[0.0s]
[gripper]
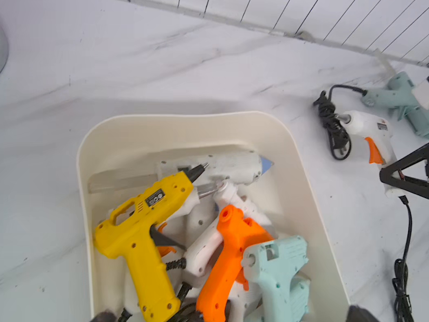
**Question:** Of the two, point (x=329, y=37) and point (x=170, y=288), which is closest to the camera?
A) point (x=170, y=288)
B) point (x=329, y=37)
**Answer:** A

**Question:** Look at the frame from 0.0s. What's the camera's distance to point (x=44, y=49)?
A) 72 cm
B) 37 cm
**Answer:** B

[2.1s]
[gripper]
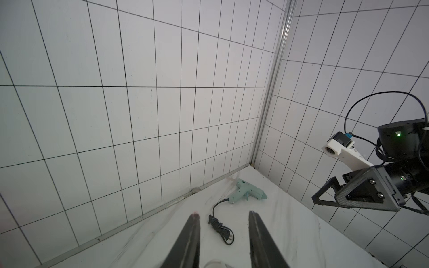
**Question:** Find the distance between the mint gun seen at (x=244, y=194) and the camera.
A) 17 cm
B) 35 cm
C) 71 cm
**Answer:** C

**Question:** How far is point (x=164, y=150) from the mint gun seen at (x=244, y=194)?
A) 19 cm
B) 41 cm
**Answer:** B

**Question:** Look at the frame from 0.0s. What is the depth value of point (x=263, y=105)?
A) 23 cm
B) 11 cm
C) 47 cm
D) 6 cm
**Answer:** C

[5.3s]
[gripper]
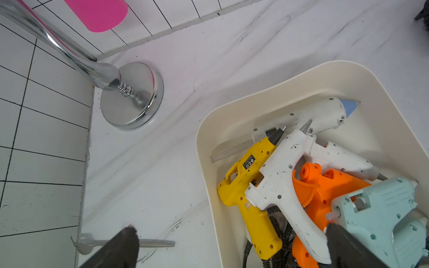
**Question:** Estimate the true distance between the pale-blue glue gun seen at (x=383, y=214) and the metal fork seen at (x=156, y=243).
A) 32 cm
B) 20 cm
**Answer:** A

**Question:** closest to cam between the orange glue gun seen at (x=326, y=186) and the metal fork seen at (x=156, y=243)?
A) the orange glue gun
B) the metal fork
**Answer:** A

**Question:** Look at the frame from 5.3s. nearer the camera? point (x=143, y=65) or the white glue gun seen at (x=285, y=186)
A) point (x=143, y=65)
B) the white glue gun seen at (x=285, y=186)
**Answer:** B

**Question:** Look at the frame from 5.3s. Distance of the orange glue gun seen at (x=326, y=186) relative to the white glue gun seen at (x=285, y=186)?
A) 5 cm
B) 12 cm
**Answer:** A

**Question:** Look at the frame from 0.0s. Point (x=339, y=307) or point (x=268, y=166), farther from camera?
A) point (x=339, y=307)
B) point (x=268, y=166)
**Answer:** B

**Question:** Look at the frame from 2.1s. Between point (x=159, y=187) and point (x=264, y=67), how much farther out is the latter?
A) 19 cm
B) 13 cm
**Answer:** B

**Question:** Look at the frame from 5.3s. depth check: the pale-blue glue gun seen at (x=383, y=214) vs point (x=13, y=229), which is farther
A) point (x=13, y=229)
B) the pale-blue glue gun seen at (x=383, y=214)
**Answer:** A

